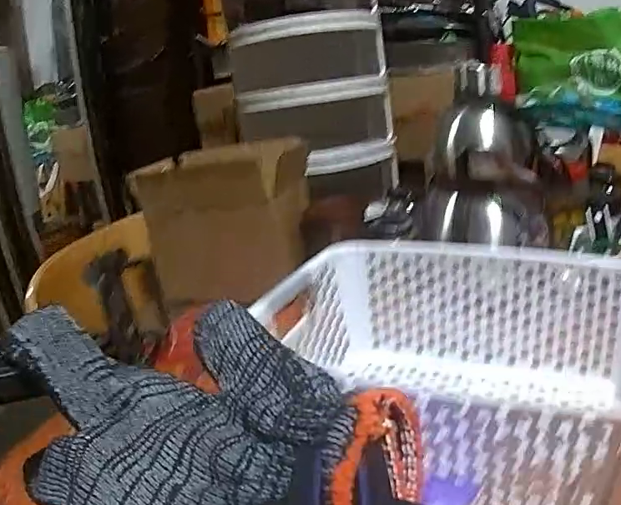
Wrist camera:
The point at (484, 35) sits 41 inches from the camera.
The distance separating the point at (604, 126) and the point at (240, 437) is roughly 44 inches.
The straight-line distance between the point at (550, 245) and the point at (461, 69) is 9 inches.
The depth of the point at (550, 245) is 22 inches.
The point at (534, 30) is at a depth of 42 inches.
The range from the camera to the point at (461, 69) is 21 inches.
The point at (50, 420) appears at a camera distance of 20 inches.
Relative to the camera, the point at (240, 437) sits at a depth of 6 inches.
